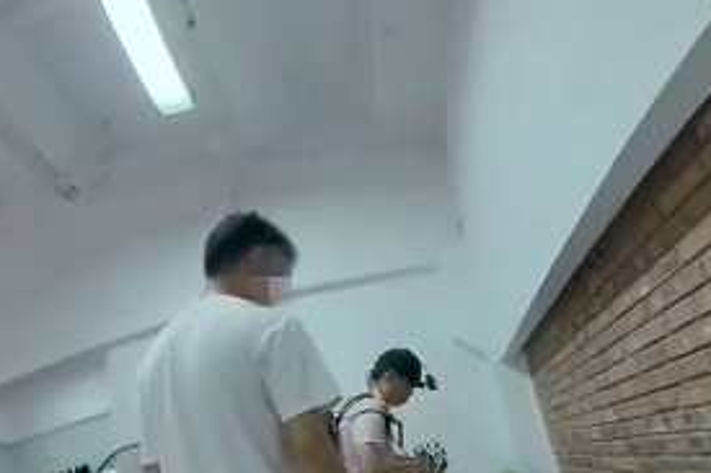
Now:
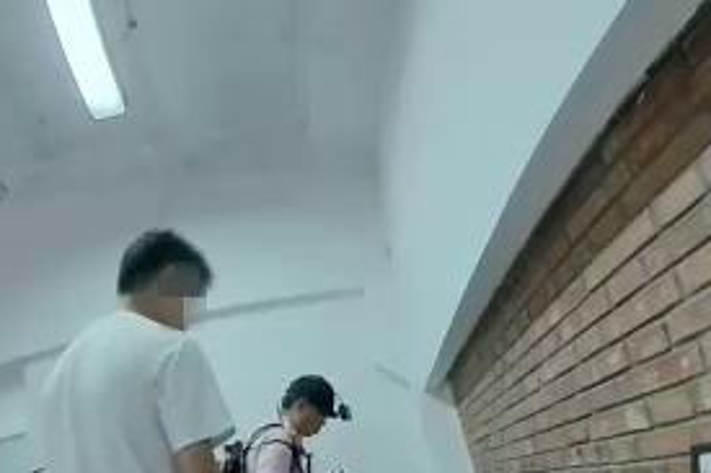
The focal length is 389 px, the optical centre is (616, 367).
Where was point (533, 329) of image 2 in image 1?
[620, 300]
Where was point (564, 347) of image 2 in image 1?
[654, 318]
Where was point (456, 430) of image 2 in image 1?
[531, 398]
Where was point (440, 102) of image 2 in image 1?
[519, 81]
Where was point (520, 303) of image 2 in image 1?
[606, 275]
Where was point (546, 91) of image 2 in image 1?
[647, 72]
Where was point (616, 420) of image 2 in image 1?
[708, 388]
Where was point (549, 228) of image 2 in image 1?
[638, 203]
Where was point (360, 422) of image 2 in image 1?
[444, 392]
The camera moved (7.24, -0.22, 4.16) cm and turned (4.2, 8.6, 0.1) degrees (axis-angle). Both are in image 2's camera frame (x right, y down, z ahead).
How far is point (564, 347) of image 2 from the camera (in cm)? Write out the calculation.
Same point in image 1: (654, 318)
Lens distortion: small
Corrected for the turn = (654, 318) rotated by (-4.2, -8.6, -0.1) degrees = (595, 347)
Shift in x = 595 - 564 = 31 px
Pixels from centre = 595 - 616 = -21 px
Depth = (focal length × move right - pixels from centre × move ahead) / shift = (389 × 7.24 - (-21) × 4.16) / 31 = (2816.36 - (-87.36)) / 31 = 2903.72 / 31 = 93.7 cm
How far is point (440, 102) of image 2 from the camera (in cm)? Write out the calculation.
Same point in image 1: (519, 81)
Lens distortion: too large to triangulate
Depth by eye ≈ 95.3 cm
